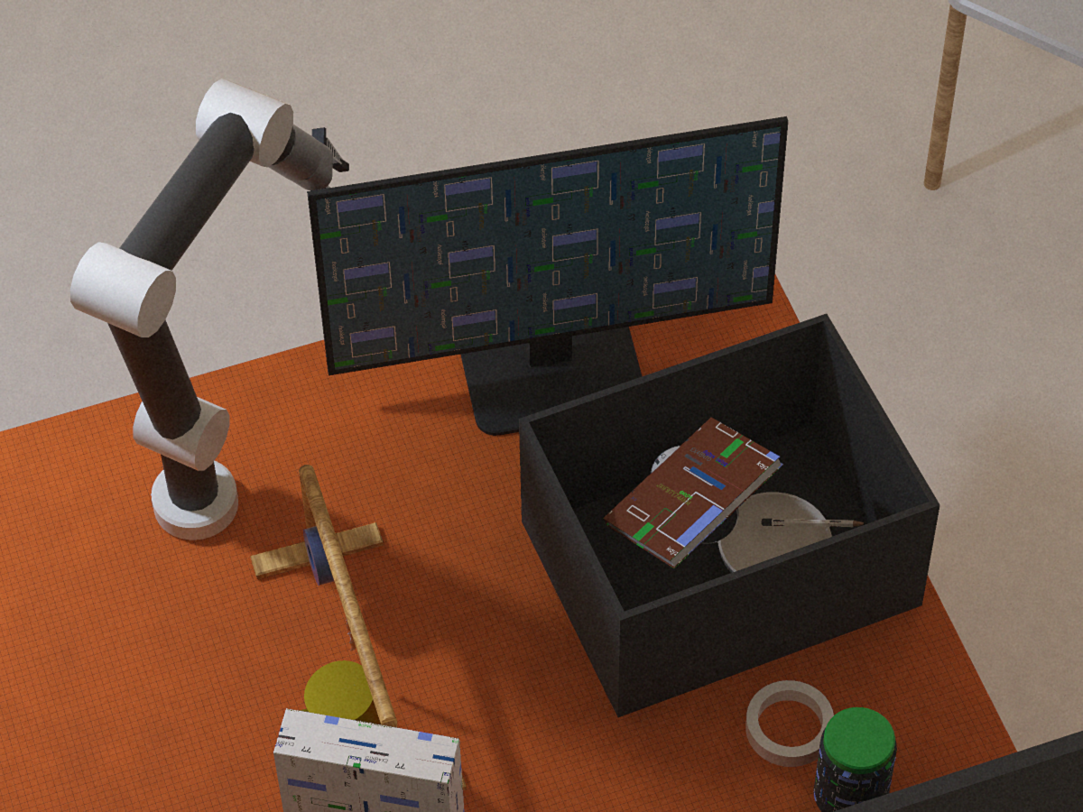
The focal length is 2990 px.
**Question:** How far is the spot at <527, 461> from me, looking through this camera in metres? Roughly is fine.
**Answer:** 3.5 metres.

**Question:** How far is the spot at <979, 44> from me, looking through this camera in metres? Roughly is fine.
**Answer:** 5.1 metres.

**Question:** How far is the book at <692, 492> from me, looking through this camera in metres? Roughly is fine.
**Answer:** 3.5 metres.

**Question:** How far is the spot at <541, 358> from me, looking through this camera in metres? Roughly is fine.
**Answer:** 3.8 metres.

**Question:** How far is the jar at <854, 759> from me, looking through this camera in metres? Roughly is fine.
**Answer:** 3.3 metres.

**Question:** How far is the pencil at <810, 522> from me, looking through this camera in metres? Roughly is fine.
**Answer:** 3.6 metres.

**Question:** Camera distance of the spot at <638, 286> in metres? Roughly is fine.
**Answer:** 3.7 metres.

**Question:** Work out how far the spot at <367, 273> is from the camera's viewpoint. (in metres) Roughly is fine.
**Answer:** 3.6 metres.

